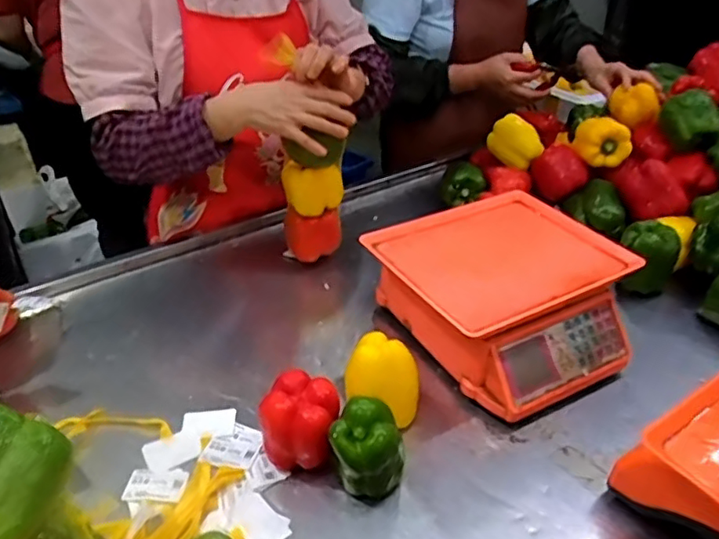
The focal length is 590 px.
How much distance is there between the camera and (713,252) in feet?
2.797

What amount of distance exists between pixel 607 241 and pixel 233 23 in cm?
60.6

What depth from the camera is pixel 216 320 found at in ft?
2.911

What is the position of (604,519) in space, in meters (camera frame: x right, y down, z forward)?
(0.246, 0.251, 0.592)

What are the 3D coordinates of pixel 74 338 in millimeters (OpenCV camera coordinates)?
(-385, 94, 793)

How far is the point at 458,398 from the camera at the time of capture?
728mm

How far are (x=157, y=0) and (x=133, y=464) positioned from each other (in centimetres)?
60.6

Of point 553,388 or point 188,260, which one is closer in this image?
point 553,388

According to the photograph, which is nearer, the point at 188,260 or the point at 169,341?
the point at 169,341

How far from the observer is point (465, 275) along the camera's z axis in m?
0.746

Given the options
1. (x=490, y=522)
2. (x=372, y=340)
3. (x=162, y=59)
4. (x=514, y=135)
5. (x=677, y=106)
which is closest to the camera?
(x=490, y=522)

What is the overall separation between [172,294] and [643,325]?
696 mm

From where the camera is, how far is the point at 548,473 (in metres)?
0.634

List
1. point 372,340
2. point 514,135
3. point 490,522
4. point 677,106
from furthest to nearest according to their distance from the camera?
point 514,135
point 677,106
point 372,340
point 490,522

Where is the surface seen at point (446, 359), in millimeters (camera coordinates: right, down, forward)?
(110, 113, 743)

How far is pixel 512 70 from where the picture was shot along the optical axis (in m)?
1.134

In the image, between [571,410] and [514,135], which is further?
[514,135]

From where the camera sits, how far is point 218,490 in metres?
0.611

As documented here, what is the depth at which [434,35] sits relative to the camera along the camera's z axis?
1184 millimetres

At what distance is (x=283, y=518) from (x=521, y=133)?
2.522ft

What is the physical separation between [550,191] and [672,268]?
0.255 m

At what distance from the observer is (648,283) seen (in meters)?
0.878

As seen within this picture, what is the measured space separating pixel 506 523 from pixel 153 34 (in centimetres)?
76.1
